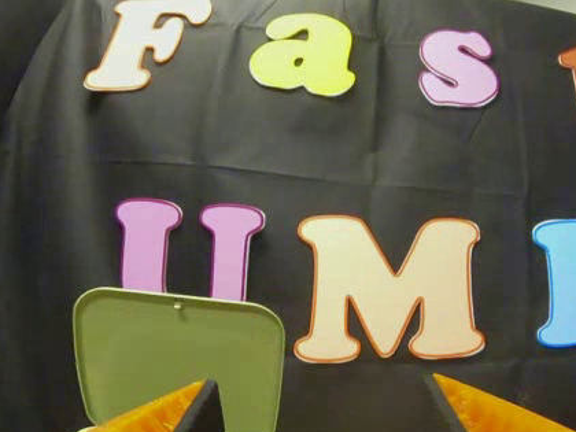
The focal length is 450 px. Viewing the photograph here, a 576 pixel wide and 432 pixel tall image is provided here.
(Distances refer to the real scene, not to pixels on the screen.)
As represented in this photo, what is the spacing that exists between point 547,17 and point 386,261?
83.3cm

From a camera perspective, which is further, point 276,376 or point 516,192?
point 516,192

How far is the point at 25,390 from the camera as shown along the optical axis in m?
0.72

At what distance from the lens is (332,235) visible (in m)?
0.78

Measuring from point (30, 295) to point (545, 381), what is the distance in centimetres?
103.5

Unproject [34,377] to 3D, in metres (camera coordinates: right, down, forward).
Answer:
(-0.523, 0.383, 0.736)

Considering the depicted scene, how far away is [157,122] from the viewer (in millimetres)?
849

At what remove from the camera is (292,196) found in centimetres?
80.0

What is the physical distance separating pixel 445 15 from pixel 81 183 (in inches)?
36.44

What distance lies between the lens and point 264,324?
0.40 m

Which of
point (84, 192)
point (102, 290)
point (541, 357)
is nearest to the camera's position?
point (102, 290)

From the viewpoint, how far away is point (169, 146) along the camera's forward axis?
32.96 inches

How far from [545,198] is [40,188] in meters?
1.04

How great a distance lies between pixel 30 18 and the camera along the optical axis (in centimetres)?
80.7

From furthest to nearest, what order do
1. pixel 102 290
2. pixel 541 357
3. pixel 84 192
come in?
pixel 84 192 > pixel 541 357 > pixel 102 290

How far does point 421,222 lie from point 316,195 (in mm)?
204

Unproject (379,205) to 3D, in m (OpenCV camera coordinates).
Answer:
(0.167, -0.022, 0.793)

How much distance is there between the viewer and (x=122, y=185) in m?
0.83

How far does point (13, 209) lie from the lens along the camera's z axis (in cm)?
79.7

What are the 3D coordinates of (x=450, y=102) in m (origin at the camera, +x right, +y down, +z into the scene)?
(0.339, -0.268, 0.842)

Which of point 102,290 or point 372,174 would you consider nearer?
point 102,290

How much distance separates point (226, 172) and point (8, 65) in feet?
1.93

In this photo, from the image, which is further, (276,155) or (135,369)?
(276,155)
